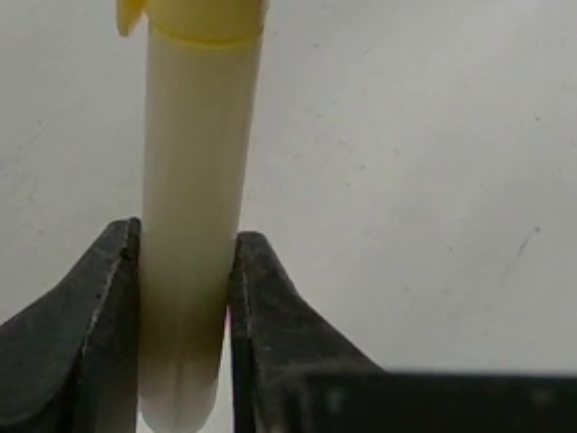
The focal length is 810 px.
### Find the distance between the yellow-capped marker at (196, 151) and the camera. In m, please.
0.11 m.

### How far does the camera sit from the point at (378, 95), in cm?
46 cm.

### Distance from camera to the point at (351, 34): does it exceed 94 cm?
No.

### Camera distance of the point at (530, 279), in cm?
43 cm.

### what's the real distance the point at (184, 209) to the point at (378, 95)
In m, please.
0.36 m.

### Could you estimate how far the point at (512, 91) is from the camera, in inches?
19 in.

